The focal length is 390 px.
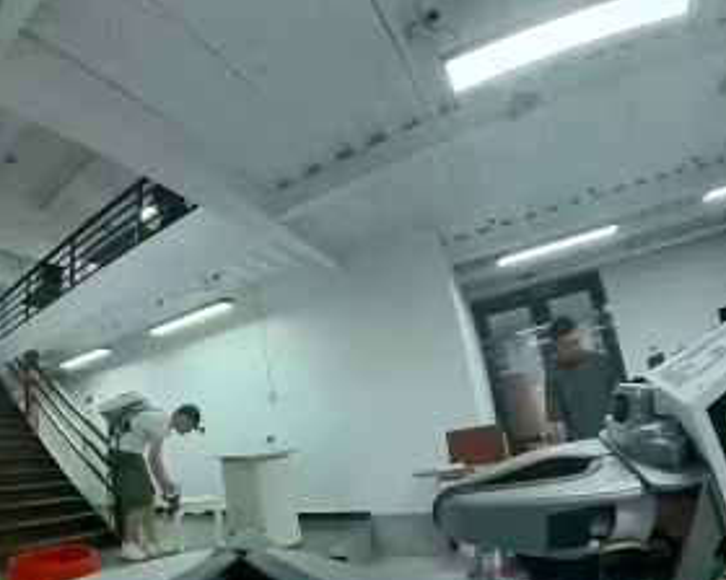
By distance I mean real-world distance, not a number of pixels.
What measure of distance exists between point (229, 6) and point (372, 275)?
266.8cm

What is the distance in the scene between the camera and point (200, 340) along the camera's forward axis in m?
4.182

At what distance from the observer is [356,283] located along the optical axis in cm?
387.5

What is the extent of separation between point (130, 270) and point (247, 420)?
196.6 centimetres

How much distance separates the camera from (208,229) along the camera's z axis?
3.060 m

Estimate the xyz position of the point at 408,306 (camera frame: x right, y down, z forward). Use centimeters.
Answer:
(41.1, 14.9, 368.5)

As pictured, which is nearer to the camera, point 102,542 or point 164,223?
point 102,542

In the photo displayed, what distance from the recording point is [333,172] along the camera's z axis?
2714 millimetres

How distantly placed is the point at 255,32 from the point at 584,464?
2025 mm

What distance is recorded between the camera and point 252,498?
2819 mm

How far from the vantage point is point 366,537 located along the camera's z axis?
2.972m

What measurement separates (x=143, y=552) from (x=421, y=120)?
3715mm

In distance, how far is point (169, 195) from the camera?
3509mm

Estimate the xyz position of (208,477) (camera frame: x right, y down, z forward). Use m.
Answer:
(-1.596, 2.049, 3.692)

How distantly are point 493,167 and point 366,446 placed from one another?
8.456 ft

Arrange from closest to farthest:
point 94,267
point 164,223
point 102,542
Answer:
point 102,542 → point 164,223 → point 94,267

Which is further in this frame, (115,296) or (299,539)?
(115,296)

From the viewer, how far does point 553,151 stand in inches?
125.60

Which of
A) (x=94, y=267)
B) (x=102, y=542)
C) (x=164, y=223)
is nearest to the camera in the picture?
(x=102, y=542)

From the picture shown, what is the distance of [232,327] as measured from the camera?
413.0 cm

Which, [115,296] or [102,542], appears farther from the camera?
[115,296]

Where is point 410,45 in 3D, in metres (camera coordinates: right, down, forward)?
(0.300, -1.248, 1.979)

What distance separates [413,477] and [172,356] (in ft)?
9.862
